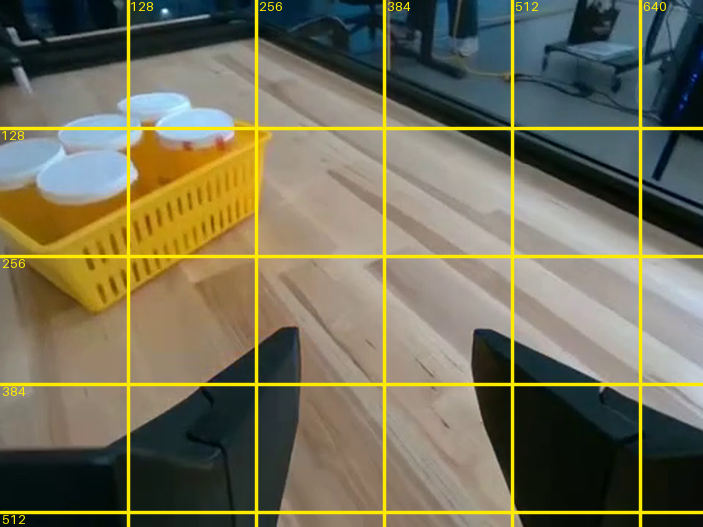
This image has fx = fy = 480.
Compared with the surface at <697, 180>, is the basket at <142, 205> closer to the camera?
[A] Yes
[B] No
[A] Yes
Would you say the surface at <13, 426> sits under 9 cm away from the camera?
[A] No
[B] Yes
[A] No
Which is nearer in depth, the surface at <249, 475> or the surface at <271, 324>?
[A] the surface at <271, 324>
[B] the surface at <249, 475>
[B] the surface at <249, 475>
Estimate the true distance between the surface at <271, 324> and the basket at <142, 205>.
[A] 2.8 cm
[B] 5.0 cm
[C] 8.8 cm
[C] 8.8 cm
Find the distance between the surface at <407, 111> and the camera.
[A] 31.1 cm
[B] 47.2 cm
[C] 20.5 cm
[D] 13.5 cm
[B] 47.2 cm
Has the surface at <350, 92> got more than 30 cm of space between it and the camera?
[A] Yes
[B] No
[A] Yes
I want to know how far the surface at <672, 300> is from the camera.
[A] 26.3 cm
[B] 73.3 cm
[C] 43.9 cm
[A] 26.3 cm
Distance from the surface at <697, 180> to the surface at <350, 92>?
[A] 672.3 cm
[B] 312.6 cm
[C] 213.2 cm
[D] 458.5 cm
[C] 213.2 cm
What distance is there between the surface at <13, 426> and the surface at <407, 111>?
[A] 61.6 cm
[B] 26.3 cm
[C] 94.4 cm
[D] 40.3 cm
[D] 40.3 cm
